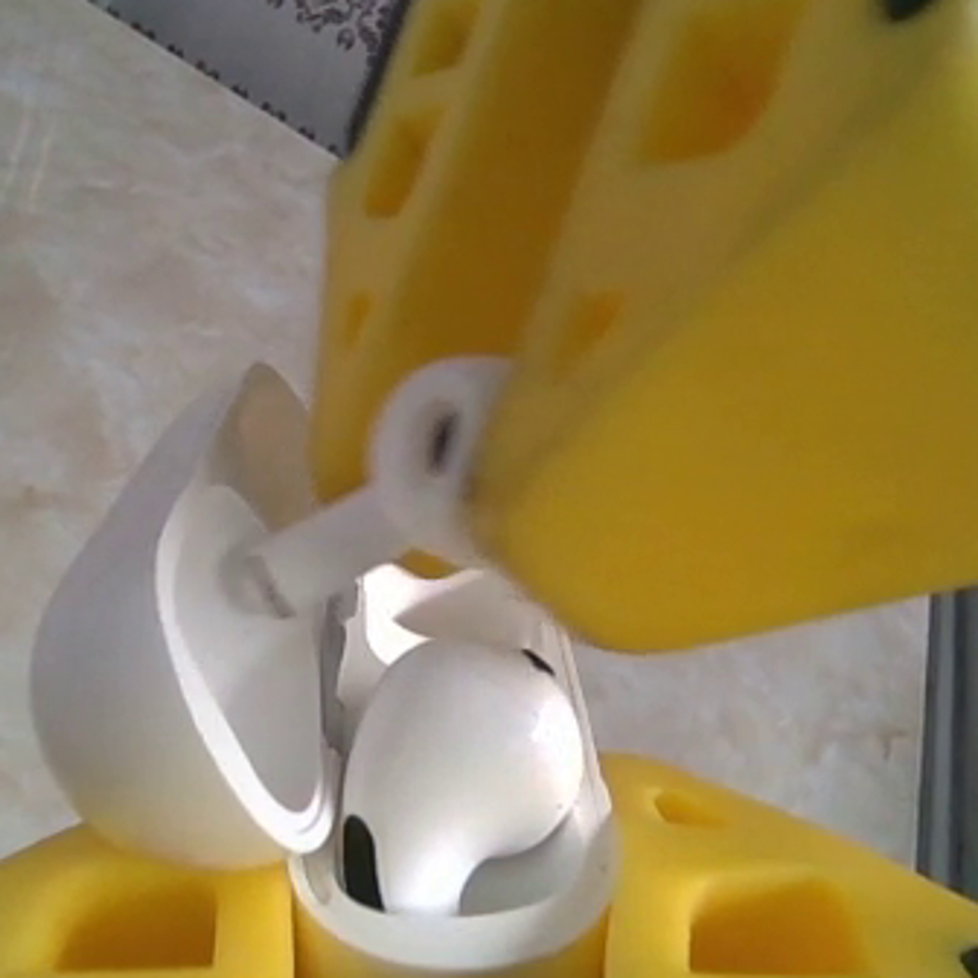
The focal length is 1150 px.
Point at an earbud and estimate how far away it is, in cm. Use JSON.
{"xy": [464, 772], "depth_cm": 7.0}
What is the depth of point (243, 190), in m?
0.66
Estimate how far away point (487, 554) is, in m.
0.07
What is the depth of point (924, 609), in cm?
61.2
